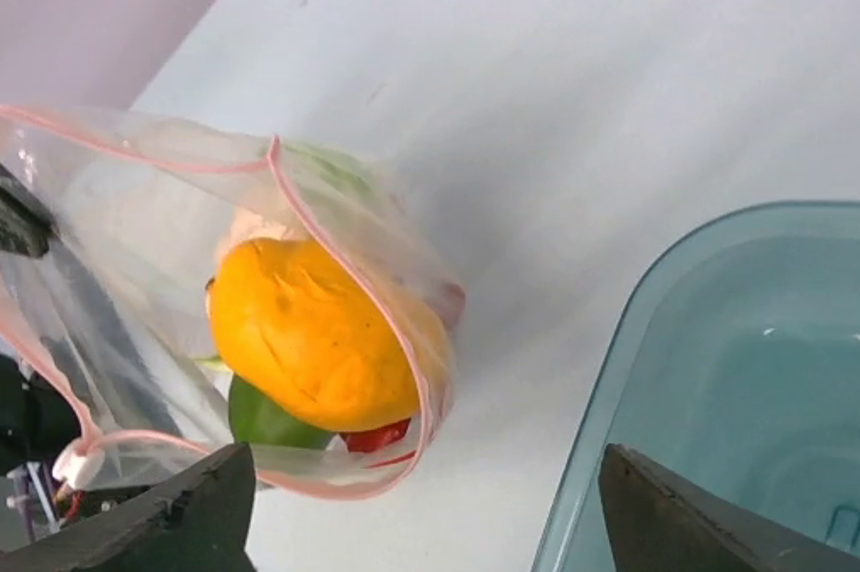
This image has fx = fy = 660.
Q: How far ahead of your fingertips is the bag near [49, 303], counting only the way the gripper faces? I need it in inches.
A: ~3.6 inches
Q: Could you work out how far sideways the hand has to go to line up with the bag? I need it in inches.
A: Left 5.5 inches
